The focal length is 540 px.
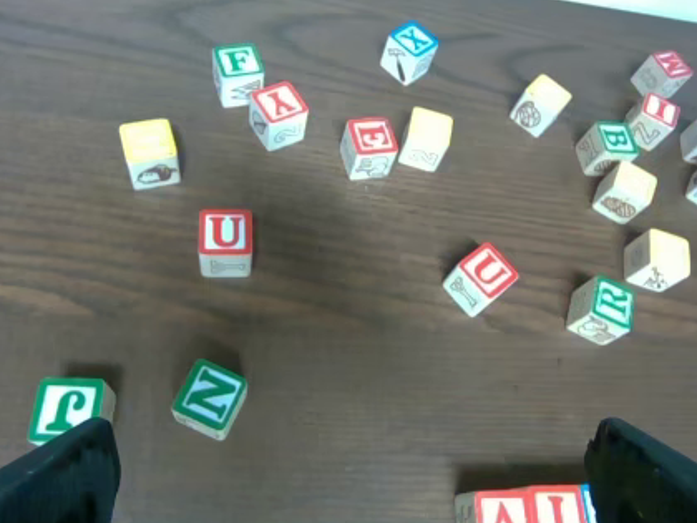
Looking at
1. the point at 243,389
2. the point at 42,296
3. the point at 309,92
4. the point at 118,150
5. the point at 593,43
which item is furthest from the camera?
the point at 593,43

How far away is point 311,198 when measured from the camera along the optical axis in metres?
0.371

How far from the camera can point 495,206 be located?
396 mm

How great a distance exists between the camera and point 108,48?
39.7 cm

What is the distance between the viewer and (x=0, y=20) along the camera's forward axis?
39.0 cm

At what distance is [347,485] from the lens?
0.293m

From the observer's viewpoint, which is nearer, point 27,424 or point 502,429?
point 27,424

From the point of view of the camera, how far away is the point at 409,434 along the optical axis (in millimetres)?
311

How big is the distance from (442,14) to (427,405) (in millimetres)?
352

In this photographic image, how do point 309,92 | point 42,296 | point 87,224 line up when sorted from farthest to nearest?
1. point 309,92
2. point 87,224
3. point 42,296

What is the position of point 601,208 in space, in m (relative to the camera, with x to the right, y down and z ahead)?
(0.192, -0.040, 0.408)

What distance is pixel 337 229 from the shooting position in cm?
36.3

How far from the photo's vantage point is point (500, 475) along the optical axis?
0.310 m

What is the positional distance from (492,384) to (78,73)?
354mm

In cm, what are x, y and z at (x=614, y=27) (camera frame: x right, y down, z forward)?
(26.1, -23.0, 52.4)

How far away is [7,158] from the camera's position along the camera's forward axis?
342mm

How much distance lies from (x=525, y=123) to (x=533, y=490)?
0.922 feet

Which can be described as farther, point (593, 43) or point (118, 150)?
point (593, 43)

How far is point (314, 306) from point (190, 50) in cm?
22.6

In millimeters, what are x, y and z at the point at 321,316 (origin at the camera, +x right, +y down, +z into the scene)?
(-17, 34, 334)

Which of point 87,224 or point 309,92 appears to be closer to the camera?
point 87,224

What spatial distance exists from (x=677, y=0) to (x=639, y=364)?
1.298 feet
